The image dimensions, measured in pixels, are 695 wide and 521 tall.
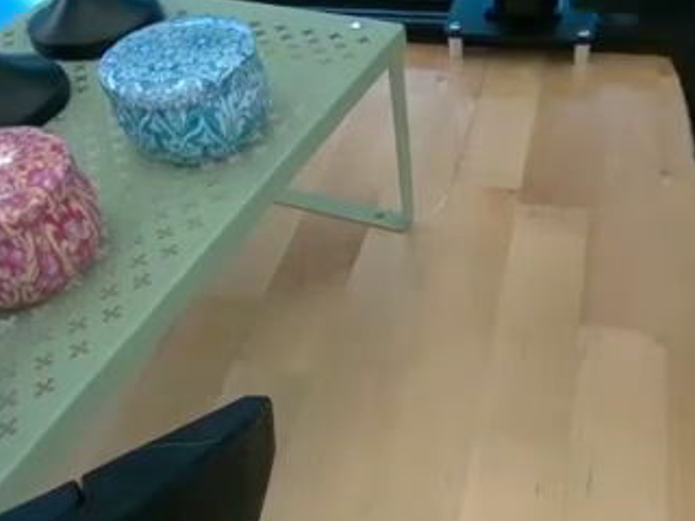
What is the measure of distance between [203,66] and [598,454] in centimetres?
25.0

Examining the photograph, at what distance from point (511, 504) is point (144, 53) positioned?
253mm

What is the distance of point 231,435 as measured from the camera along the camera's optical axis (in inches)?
3.60

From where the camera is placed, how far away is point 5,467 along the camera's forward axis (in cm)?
21.1

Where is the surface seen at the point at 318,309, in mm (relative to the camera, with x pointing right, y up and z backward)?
(-16, -30, -425)

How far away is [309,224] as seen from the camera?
481 mm

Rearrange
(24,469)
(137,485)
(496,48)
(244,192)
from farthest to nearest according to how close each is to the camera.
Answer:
(496,48)
(244,192)
(24,469)
(137,485)

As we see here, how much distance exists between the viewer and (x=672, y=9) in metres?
0.294

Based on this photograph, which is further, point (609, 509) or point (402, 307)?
point (402, 307)

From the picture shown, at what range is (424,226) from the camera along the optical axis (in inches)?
18.27

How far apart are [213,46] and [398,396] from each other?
0.632 feet

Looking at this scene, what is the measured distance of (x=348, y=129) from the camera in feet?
1.821

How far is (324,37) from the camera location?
370mm

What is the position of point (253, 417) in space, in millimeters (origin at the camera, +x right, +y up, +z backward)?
(-13, -22, -99)

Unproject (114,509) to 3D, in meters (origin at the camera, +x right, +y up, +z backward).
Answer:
(-0.023, -0.024, -0.070)

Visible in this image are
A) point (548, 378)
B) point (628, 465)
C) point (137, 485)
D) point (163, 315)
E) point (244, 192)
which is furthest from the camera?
point (548, 378)

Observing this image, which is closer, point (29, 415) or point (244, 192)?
point (29, 415)

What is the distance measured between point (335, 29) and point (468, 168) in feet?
0.539

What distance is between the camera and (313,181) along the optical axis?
514 millimetres

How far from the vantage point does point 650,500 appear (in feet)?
1.008

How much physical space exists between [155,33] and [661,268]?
0.996ft

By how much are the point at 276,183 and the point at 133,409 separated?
0.170 metres

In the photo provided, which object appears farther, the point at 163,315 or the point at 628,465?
the point at 628,465
